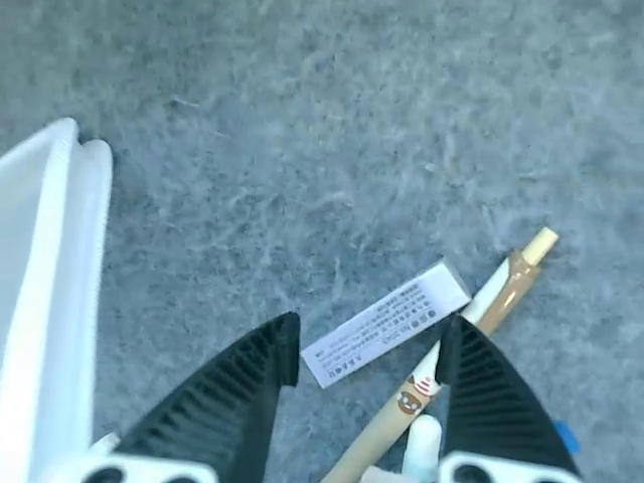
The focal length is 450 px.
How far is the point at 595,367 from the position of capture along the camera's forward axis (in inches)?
5.70

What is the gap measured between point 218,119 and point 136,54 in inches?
1.79

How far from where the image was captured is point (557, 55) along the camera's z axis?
14.0 centimetres

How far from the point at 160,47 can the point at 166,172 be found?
49mm

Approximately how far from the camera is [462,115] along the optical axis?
150mm

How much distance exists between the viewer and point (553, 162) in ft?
0.47

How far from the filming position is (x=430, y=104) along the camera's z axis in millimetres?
153

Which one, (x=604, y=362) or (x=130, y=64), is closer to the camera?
(x=604, y=362)

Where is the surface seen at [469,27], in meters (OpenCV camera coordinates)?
(0.044, -0.069, 0.147)

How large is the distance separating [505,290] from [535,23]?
8.4 cm

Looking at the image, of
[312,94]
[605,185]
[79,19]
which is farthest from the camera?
[79,19]

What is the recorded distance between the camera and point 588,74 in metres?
0.14

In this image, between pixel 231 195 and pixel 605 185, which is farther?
pixel 231 195

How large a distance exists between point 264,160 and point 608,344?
5.22 inches

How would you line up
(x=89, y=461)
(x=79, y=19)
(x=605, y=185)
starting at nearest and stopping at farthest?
1. (x=89, y=461)
2. (x=605, y=185)
3. (x=79, y=19)

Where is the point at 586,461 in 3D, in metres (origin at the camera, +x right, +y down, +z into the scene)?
(0.083, 0.072, 0.148)

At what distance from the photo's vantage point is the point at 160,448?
7.9cm

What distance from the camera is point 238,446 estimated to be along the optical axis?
0.268ft

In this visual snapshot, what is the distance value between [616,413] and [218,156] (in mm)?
164

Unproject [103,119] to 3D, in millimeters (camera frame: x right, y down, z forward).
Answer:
(-97, -52, 192)

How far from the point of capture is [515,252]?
14.6 centimetres

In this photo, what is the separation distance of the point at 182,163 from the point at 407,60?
0.10 m

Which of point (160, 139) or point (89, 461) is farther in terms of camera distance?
point (160, 139)
